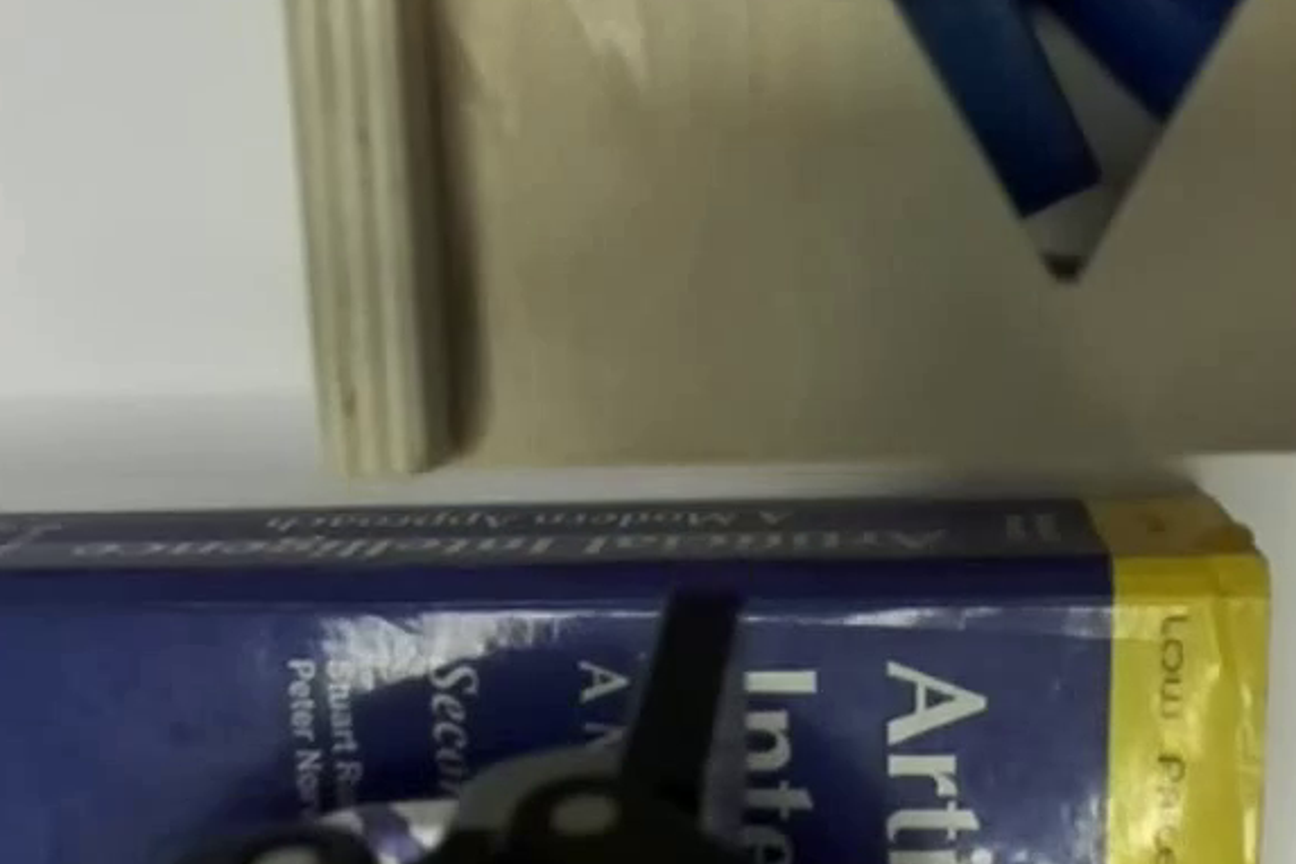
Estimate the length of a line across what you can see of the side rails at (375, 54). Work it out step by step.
Real span ≈ 1.3 cm
Edge pixels: (287, 62), (435, 49)
Span in the image = √((435 − 287)² + (62 − 49)²) = 149 px
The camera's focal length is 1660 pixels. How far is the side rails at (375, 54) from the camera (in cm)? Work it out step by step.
Distance from the camera = focal length × real span ÷ span in the image = 1660 × 1.3 ÷ 149 = 14.5 cm
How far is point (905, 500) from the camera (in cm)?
29.4
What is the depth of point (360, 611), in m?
0.257
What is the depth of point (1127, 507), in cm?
28.8
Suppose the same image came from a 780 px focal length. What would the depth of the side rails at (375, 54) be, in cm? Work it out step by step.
Distance from the camera = focal length × real span ÷ span in the image = 780 × 1.3 ÷ 149 = 6.8 cm
